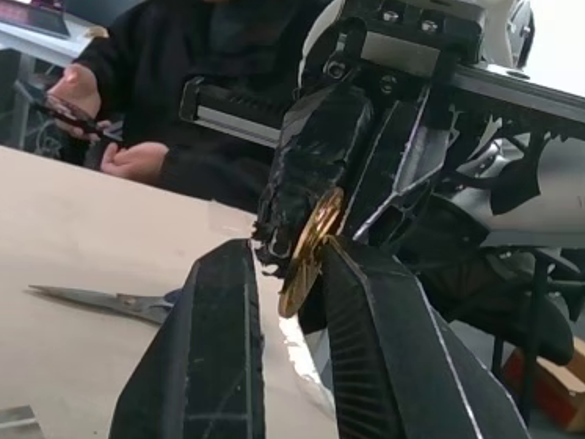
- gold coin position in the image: (311, 256)
